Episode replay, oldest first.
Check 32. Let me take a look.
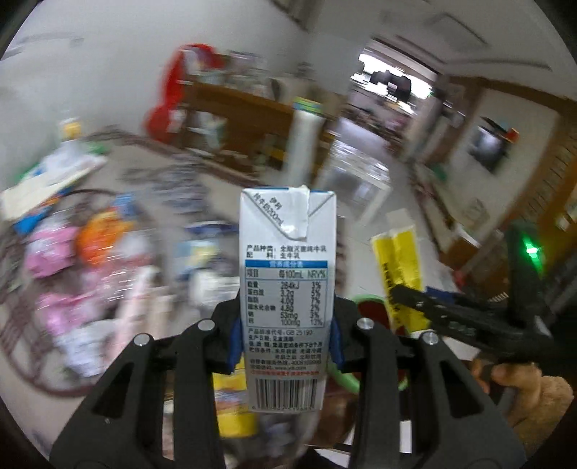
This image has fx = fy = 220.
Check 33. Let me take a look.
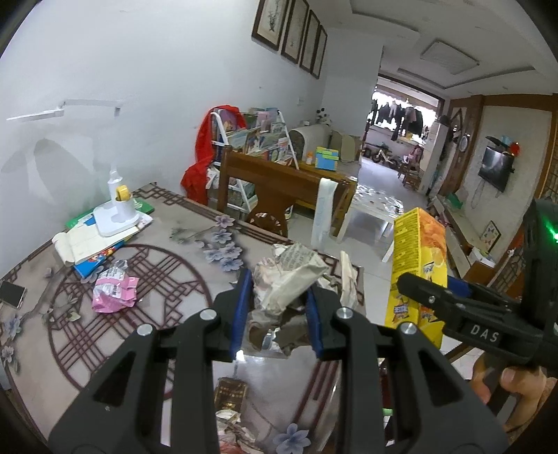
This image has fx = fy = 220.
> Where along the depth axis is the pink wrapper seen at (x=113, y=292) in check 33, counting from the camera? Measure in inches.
About 12.1 inches.
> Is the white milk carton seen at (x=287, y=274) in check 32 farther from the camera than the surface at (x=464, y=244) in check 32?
No.
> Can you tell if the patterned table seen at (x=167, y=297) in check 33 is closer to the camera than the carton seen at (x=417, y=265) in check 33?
No.
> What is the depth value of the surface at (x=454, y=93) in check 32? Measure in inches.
About 110.1 inches.
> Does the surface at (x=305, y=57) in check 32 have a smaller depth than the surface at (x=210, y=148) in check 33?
No.
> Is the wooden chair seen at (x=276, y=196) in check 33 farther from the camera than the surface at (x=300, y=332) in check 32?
Yes.
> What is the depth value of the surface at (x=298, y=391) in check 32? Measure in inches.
About 3.4 inches.
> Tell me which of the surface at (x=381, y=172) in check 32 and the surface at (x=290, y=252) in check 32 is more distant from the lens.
The surface at (x=381, y=172) in check 32.
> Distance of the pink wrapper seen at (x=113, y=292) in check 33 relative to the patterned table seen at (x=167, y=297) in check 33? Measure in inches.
About 5.0 inches.
